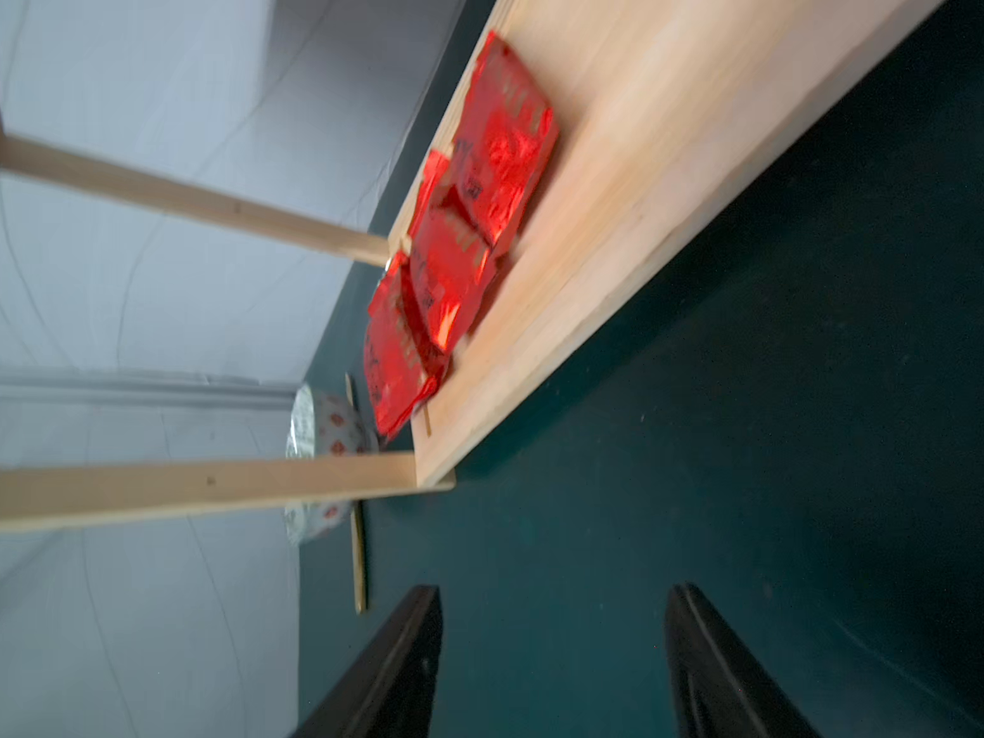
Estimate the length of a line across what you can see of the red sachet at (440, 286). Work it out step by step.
Real size ≈ 5.1 cm
Edge pixels: (425, 324), (468, 223)
Size in pixels = √((468 - 425)² + (324 - 223)²) = 110 px
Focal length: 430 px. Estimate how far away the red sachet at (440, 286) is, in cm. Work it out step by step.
Distance = focal length · real size / size in pixels = 430 · 5.1 / 110 = 19.9 cm
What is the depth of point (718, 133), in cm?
11.8
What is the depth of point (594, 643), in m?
0.160
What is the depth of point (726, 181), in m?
0.116
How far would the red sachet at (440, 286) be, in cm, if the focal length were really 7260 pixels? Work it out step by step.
Distance = focal length · real size / size in pixels = 7260 · 5.1 / 110 = 336.6 cm
